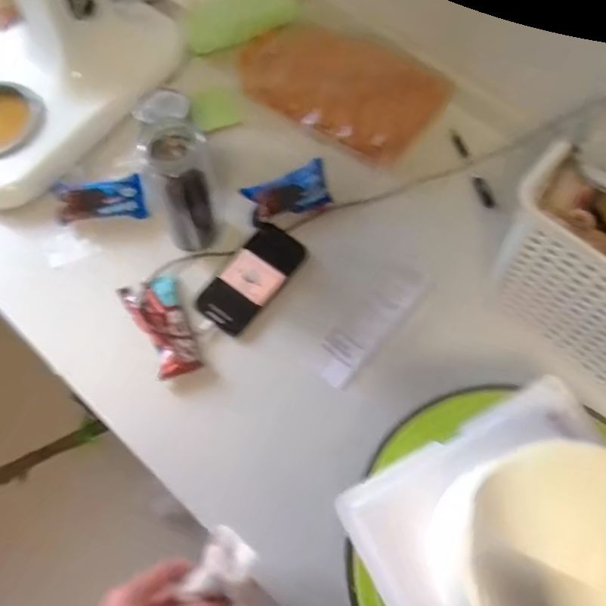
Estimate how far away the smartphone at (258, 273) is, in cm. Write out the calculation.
Edge pixels: (288, 234), (213, 323)
Physical size parallel to the image plane ≈ 14.4 cm
Size in pixels = √((288 - 213)² + (323 - 234)²) = 116 px
Focal length ≈ 580 px
Depth = focal length · physical size / size in pixels = 580 · 14.4 / 116 = 72.0 cm
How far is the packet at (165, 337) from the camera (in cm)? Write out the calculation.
Edge pixels: (144, 283), (178, 376)
Physical size parallel to the image plane ≈ 11.7 cm
Size in pixels = √((178 - 144)² + (376 - 283)²) = 99 px
Depth = focal length · physical size / size in pixels = 580 · 11.7 / 99 = 68.5 cm
